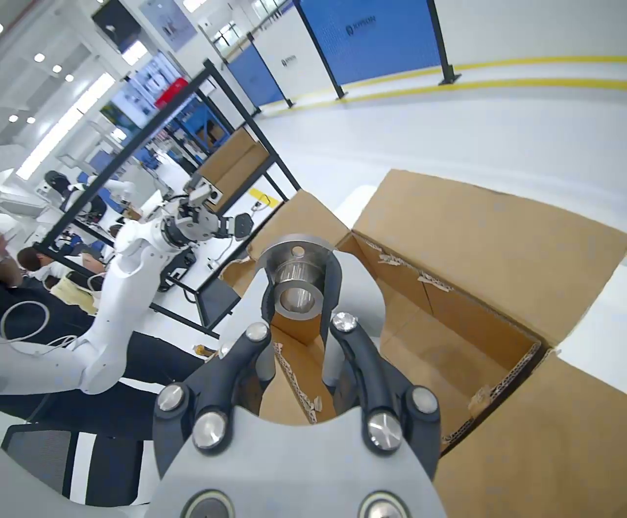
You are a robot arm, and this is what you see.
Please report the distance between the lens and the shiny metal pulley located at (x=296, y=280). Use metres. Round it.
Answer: 0.12
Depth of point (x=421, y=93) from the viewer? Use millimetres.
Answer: 1970
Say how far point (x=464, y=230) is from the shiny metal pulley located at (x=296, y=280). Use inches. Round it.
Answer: 10
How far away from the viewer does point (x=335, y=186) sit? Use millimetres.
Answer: 1929
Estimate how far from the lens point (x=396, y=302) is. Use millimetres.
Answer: 470
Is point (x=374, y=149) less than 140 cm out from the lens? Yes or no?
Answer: no
